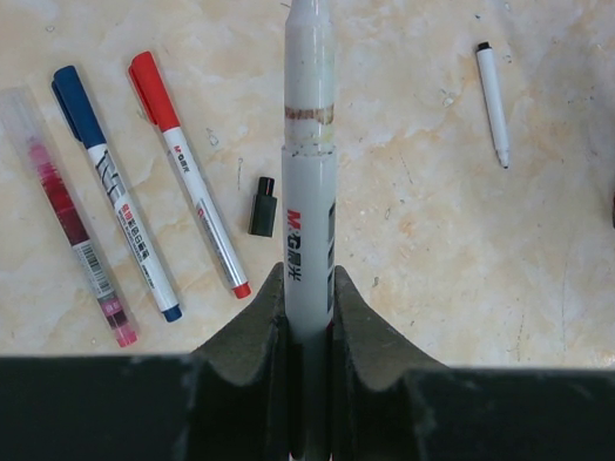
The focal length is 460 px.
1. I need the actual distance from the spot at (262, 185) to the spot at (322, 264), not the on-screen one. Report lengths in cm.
17.4
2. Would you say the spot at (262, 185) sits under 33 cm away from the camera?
yep
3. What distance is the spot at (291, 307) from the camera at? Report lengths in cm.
9.4
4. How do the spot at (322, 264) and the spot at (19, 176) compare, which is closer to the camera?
spot at (322, 264)
